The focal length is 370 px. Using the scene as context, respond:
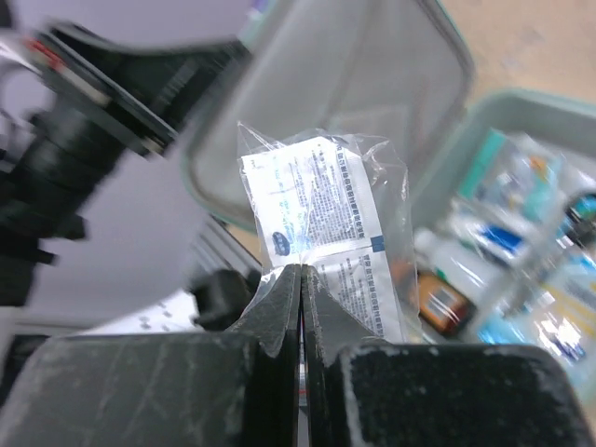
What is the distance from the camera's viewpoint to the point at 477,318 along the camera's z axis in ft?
1.240

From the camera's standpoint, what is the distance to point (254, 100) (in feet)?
0.901

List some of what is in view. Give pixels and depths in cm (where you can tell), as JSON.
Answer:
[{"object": "lid", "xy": [372, 84], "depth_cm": 31.3}, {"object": "clear plastic packet", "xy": [321, 209]}, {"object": "tray", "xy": [521, 112], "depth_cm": 36.7}]

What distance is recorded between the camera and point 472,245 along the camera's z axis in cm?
38.1

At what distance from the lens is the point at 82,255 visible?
65.5 centimetres

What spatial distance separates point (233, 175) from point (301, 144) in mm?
157

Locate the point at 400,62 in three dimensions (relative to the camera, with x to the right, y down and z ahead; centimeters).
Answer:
(8.3, -14.5, 31.6)

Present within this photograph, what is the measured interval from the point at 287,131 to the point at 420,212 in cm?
19.6

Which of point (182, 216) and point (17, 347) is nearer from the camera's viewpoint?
point (17, 347)

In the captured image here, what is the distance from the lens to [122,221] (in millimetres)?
670

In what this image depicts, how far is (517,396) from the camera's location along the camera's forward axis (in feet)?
0.099

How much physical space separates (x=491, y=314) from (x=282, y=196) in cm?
31.6

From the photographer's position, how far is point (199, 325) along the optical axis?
454 mm

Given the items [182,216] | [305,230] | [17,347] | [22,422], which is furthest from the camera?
[182,216]

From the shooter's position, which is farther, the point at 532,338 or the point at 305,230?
the point at 532,338

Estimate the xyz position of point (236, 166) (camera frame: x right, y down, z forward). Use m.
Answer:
(-0.055, -0.050, 0.291)

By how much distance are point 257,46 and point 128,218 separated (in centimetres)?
51.9

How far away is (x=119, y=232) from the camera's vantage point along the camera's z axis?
67.6cm
